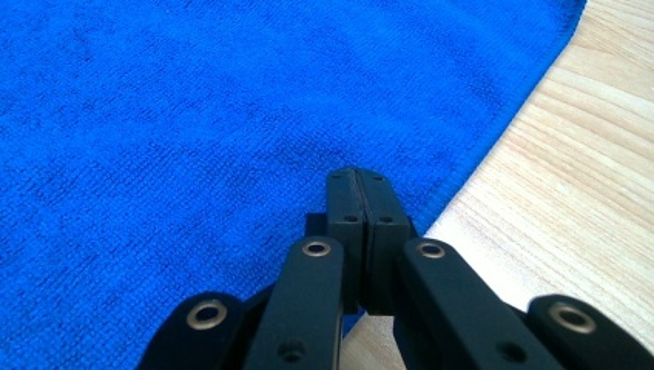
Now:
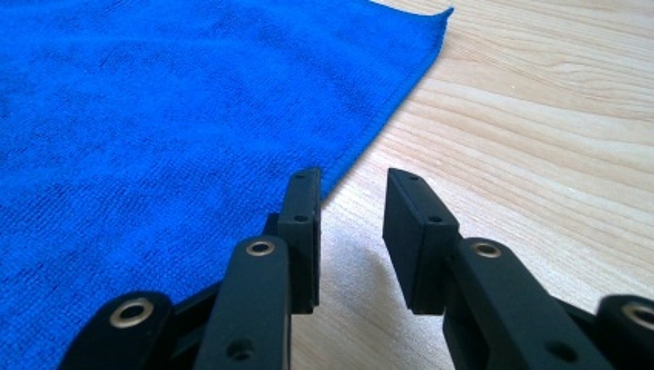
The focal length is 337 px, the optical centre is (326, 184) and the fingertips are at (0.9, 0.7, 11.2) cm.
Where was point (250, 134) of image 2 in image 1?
[365, 109]
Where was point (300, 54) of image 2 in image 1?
[414, 21]
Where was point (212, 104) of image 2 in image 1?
[317, 67]
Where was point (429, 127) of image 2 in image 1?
[558, 124]
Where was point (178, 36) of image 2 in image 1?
out of view
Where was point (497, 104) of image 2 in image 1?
[635, 107]
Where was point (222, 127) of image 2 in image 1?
[333, 96]
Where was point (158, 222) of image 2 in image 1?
[271, 202]
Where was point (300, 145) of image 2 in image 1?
[427, 129]
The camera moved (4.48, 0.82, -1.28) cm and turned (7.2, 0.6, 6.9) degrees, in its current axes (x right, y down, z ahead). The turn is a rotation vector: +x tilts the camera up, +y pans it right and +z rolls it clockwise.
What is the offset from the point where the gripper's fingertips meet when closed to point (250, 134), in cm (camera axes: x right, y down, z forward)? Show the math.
Match in image 1: (365, 109)
Lens distortion: small
Corrected for the turn = (365, 109) rotated by (-7.2, -0.6, -6.9) degrees = (354, 149)
Disparity in x = 354 - 250 = 104 px
Pixels from centre = 354 - 326 = 28 px
Depth = (focal length * move right - pixels from centre * move ahead) / disparity = (337 * 4.48 - 28 * (-1.28)) / 104 = (1509.76 - (-35.84)) / 104 = 1545.6 / 104 = 14.9 cm
Right of the camera = (x - centre x) * depth / focal length = (250 - 326) * 14.9 / 337 = -3.4 cm
Down from the camera = (y - centre y) * depth / focal length = (134 - 184) * 14.9 / 337 = -2.2 cm
Offset = (right, down, depth) - fingertips = (-3.4, -2.2, 14.9) - (0.9, 0.7, 11.2) = (-4.3, -2.9, 3.7) cm
Is that point where the fingertips would close? no
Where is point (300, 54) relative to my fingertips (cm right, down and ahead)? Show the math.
Match in image 1: (414, 21)
Lens distortion: small
Corrected for the turn = (414, 21) rotated by (-7.2, -0.6, -6.9) degrees = (389, 62)
Disparity in x = 389 - 300 = 89 px
Pixels from centre = 389 - 326 = 63 px
Depth = (focal length * move right - pixels from centre * move ahead) / disparity = (337 * 4.48 - 63 * (-1.28)) / 89 = (1509.76 - (-80.64)) / 89 = 1590.4 / 89 = 17.9 cm
Right of the camera = (x - centre x) * depth / focal length = (300 - 326) * 17.9 / 337 = -1.4 cm
Down from the camera = (y - centre y) * depth / focal length = (54 - 184) * 17.9 / 337 = -6.9 cm
Offset = (right, down, depth) - fingertips = (-1.4, -6.9, 17.9) - (0.9, 0.7, 11.2) = (-2.3, -7.6, 6.7) cm
Is that point where the fingertips would close? no
